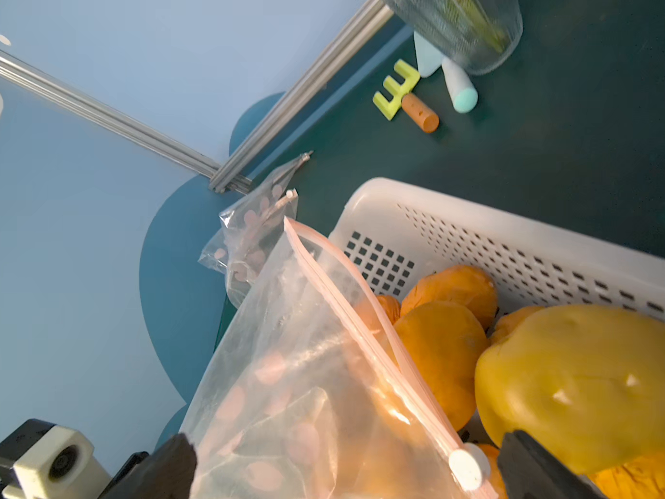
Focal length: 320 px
The displacement from the fingertips to the white perforated basket at [528, 225] in the end-effector frame is 100 millimeters to the right, 32 millimeters up and 105 millimeters forward.
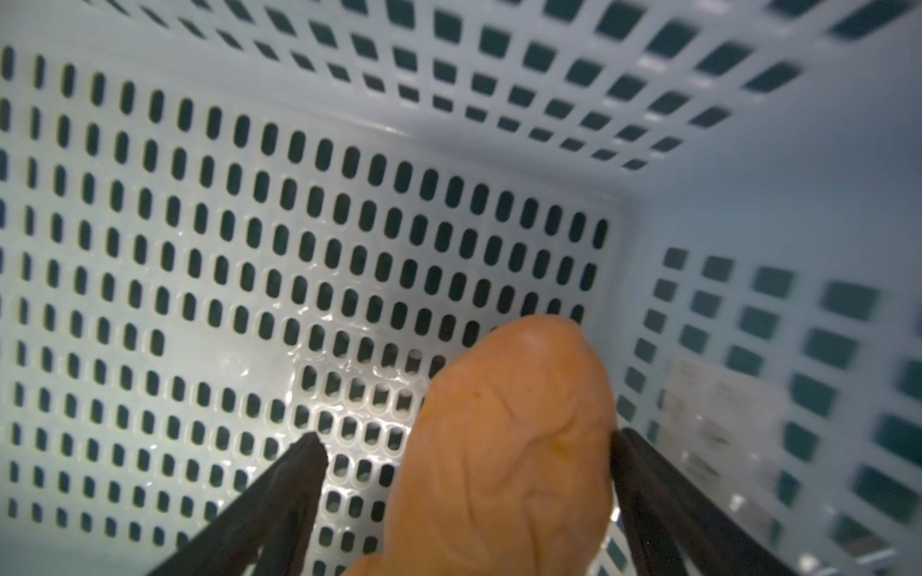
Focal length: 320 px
The displacement from the fingertips to the wrinkled orange potato at [509, 449] in the end-effector frame is 12 millimeters to the right, 12 millimeters up and 6 millimeters back.
